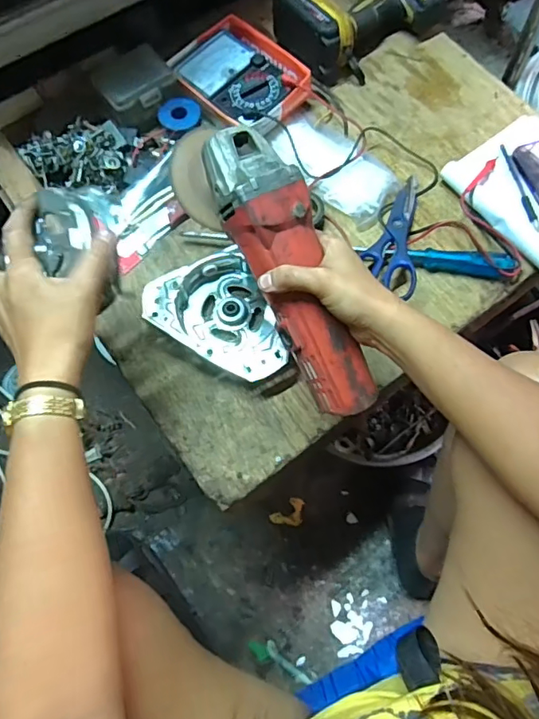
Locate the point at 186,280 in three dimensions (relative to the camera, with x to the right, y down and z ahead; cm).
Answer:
(-9.2, -9.0, 58.7)

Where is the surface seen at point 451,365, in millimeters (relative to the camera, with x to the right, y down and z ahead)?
(137, 5, 378)

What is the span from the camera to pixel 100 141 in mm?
655

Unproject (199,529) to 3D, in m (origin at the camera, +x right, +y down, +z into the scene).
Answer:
(-0.112, 0.275, 0.850)

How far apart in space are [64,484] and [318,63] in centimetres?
63.5

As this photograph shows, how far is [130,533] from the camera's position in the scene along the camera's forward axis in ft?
2.74

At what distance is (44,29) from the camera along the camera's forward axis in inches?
26.66

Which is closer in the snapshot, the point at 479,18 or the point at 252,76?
the point at 252,76

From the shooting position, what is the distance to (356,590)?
0.79 meters

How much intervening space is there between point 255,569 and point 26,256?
23.61 inches

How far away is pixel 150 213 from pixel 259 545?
53.0 centimetres

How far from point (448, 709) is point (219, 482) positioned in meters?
0.31

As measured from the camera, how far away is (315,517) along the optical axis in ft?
2.70

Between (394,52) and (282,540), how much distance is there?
2.488 feet

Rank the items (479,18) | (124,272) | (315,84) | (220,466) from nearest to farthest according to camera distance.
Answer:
(220,466)
(124,272)
(315,84)
(479,18)

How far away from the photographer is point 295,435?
554mm

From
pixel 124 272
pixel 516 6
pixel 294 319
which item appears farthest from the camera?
pixel 516 6

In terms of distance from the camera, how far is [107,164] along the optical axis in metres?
0.65

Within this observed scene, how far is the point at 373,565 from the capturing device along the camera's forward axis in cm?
80.4

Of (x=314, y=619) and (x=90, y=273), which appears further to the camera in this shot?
(x=314, y=619)

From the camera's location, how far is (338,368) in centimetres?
43.5

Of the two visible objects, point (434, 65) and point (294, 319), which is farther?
point (434, 65)

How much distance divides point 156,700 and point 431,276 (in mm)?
502
